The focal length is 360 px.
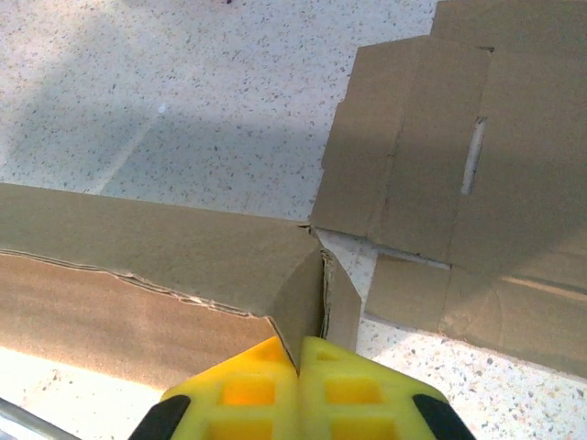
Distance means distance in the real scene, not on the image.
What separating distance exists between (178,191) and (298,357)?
0.25m

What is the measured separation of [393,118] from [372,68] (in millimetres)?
48

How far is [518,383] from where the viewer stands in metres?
0.22

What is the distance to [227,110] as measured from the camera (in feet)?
1.02

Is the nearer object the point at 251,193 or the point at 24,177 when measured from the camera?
the point at 251,193

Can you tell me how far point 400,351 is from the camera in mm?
239

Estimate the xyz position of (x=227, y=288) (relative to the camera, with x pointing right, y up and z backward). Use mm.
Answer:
(-15, -14, -77)

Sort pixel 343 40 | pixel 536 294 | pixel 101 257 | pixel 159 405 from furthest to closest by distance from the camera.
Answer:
pixel 343 40, pixel 536 294, pixel 101 257, pixel 159 405

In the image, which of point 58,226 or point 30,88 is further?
point 30,88

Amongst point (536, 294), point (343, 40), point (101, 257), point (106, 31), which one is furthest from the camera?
point (106, 31)

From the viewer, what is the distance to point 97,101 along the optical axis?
34.8 cm

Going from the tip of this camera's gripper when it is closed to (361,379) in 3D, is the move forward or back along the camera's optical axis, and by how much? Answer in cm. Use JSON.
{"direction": "back", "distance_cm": 2.2}

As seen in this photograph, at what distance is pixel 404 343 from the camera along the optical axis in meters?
0.24

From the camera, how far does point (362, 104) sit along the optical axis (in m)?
0.28

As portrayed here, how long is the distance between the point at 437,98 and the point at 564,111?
8.4cm

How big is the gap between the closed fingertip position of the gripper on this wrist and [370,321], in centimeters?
16.6

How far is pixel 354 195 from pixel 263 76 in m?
0.13

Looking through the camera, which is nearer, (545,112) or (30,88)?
(545,112)

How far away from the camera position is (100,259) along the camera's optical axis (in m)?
0.09

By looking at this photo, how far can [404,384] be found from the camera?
66mm

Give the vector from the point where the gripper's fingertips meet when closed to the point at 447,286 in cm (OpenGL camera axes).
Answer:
(10.1, -0.8, -14.8)

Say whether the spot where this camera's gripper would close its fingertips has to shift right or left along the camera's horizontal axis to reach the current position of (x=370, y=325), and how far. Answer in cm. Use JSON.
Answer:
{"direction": "right", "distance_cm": 5.0}

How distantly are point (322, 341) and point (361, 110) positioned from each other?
0.758ft

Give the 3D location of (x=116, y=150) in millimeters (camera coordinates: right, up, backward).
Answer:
(-166, 68, -331)

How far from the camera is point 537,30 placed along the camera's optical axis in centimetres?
26.2

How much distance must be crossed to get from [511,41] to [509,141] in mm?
80

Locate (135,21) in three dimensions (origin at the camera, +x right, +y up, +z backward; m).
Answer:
(-0.161, 0.204, -0.358)
